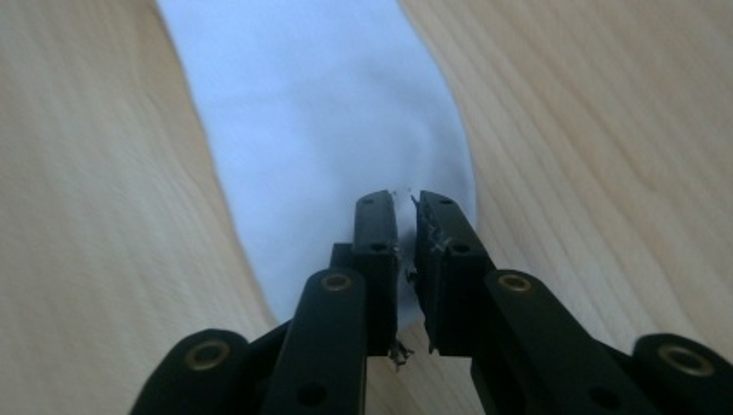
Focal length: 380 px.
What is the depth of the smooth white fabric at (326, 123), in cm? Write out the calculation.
Physical size ≈ 8.5 cm
Edges: (215, 162), (445, 83)
Apparent size = √((445 − 215)² + (162 − 83)²) = 243 px
Distance = focal length × physical size ÷ apparent size = 380 × 8.5 ÷ 243 = 13.3 cm
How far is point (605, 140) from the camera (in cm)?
13.8
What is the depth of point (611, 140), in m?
0.14
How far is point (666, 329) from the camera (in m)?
0.12
